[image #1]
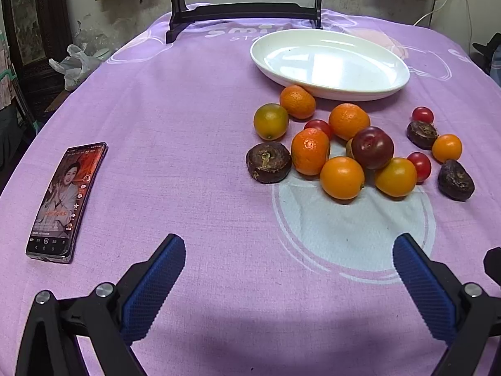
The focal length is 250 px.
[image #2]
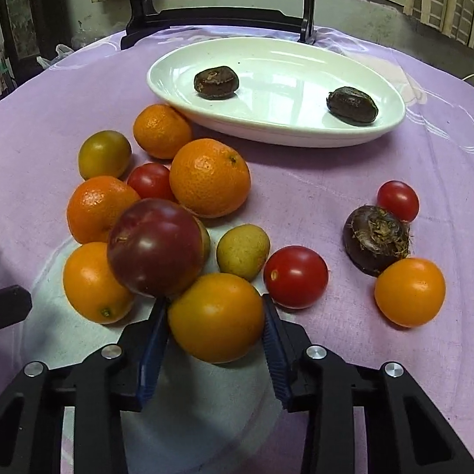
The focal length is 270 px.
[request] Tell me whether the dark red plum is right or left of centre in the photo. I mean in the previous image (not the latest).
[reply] right
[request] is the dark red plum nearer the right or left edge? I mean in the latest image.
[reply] left
